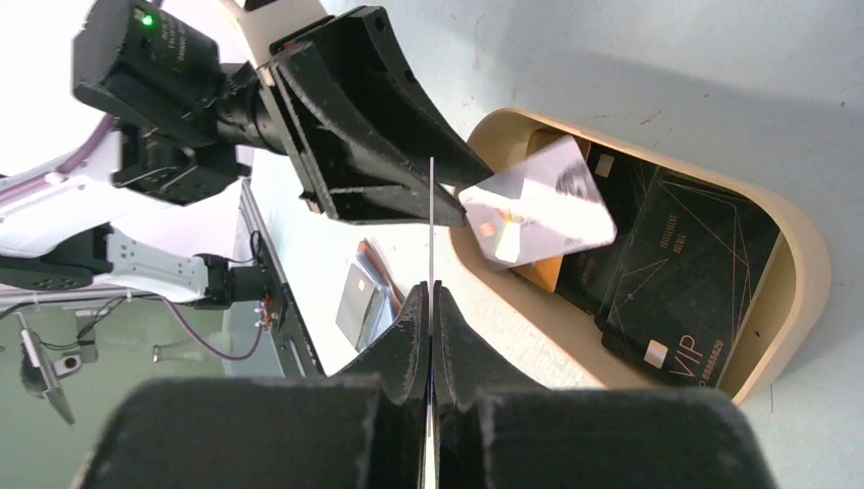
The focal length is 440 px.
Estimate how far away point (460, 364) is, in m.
0.083
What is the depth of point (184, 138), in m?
0.279
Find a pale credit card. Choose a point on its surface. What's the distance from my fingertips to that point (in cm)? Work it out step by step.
Where the fingertips would meet: pixel (431, 294), depth: about 14.9 cm
Pale credit card: pixel (538, 216), depth: about 23.8 cm
Ahead = object depth - fingertip depth = 23.8 - 14.9 = 8.9 cm
Right of the fingertips: about 5.7 cm
Down from the fingertips: about -3.2 cm
Distance = sqrt(ahead^2 + right^2 + down^2) = sqrt(8.9^2 + 5.7^2 + (-3.2)^2) = 11.0 cm
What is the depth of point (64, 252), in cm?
44.4
